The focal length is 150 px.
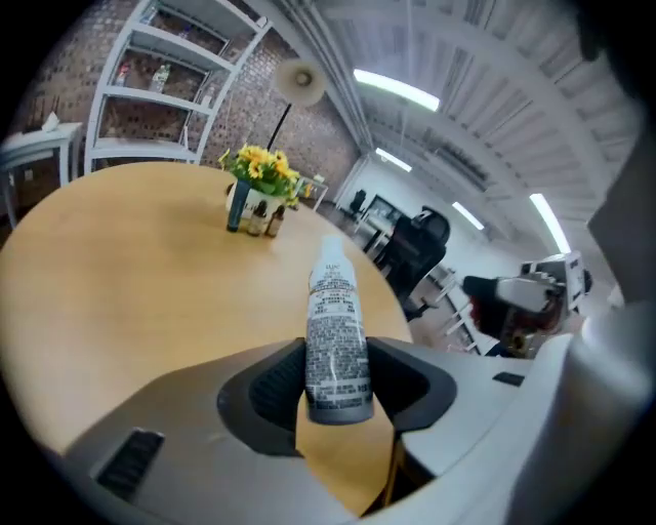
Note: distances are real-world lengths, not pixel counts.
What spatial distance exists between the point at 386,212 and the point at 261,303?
19.075ft

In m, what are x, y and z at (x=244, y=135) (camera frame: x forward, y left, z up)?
(1.753, 1.300, 1.804)

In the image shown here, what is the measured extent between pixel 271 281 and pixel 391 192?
590.4cm

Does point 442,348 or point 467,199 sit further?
point 467,199

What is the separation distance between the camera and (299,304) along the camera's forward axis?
10.21 inches

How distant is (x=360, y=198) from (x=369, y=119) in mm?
2658

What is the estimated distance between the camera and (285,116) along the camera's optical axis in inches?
17.05

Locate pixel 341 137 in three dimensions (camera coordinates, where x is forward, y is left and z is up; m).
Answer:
(3.812, -0.278, 3.460)

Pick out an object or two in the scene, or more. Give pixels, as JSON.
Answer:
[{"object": "bottle", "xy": [336, 327]}]

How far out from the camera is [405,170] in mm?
4862

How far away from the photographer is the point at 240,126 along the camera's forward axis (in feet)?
5.225

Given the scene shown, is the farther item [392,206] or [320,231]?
[392,206]

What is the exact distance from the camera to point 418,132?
278.1 centimetres

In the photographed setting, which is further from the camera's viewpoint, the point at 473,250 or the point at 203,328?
the point at 473,250

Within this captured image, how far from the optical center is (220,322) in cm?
15.9

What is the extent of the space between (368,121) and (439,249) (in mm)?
4564

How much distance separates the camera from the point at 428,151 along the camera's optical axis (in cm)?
289.6

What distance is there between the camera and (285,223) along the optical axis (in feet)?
1.599
